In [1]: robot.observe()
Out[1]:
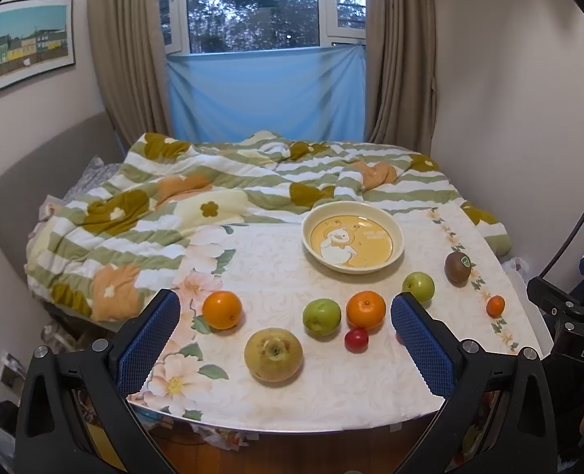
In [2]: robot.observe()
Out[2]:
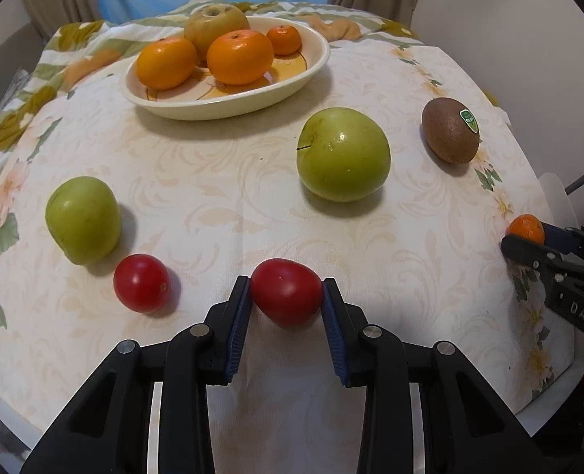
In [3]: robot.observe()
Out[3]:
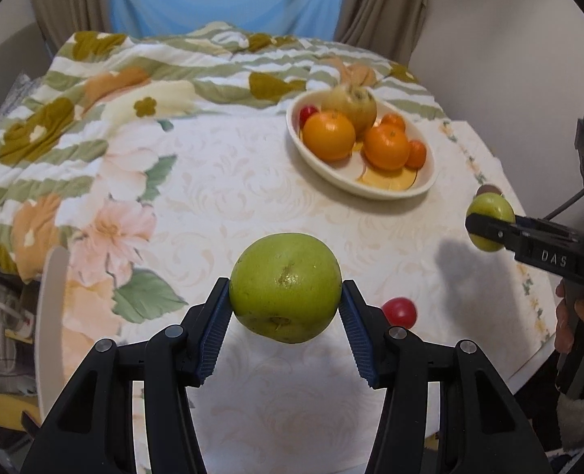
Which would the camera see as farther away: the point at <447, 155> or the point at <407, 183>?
The point at <447, 155>.
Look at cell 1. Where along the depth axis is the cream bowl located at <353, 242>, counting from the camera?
Approximately 18.9 inches.
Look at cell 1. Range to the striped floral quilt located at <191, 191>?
Approximately 37.3 inches.
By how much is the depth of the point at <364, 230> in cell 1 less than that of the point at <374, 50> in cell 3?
24.7 inches.
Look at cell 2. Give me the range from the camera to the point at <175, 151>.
Approximately 6.4 inches.
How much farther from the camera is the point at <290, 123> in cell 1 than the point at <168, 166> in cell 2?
54.9 inches.
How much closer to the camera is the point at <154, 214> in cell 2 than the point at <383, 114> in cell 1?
47.7 inches.
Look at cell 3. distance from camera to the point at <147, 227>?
Approximately 8.2 inches.
